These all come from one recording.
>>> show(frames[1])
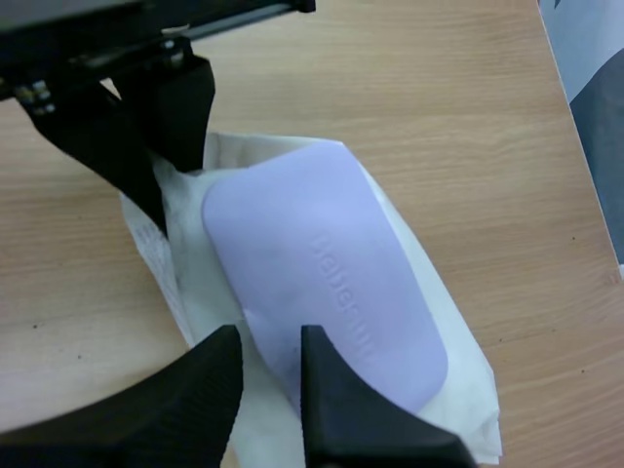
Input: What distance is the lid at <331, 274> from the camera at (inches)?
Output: about 5.3 in
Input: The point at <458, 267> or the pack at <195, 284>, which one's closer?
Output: the pack at <195, 284>
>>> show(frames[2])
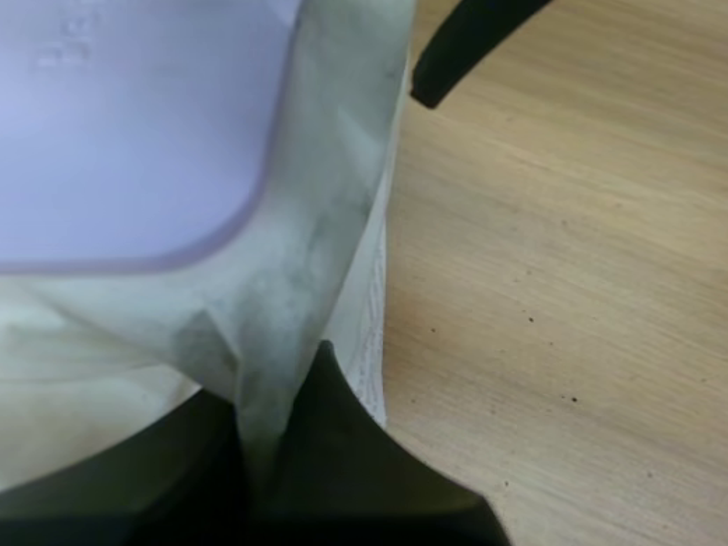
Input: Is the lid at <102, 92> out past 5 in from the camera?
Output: no
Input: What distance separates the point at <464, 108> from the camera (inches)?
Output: about 7.5 in
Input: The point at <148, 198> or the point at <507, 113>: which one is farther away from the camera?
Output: the point at <507, 113>
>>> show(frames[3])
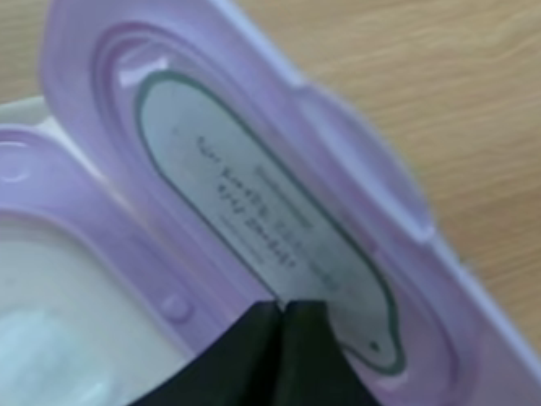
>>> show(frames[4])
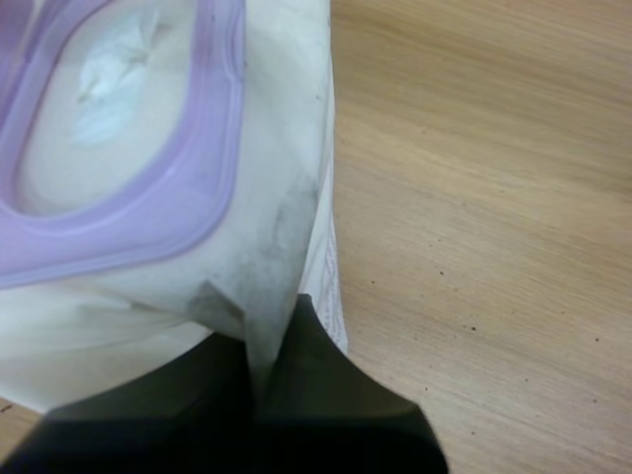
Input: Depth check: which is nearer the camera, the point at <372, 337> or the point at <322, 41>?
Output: the point at <372, 337>
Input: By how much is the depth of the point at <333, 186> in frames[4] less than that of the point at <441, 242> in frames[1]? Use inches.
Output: 2.9 in
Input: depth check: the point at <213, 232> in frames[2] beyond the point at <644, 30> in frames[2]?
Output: no
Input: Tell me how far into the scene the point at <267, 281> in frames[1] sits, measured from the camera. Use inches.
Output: about 4.9 in
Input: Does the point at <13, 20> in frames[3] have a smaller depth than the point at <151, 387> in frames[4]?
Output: no
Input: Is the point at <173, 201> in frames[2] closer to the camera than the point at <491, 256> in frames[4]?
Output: yes
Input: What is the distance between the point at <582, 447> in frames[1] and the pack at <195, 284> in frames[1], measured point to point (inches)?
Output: about 10.7 in
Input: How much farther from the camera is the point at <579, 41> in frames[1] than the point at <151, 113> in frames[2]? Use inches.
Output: 8.9 in
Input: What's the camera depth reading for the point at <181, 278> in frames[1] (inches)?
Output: about 5.1 in
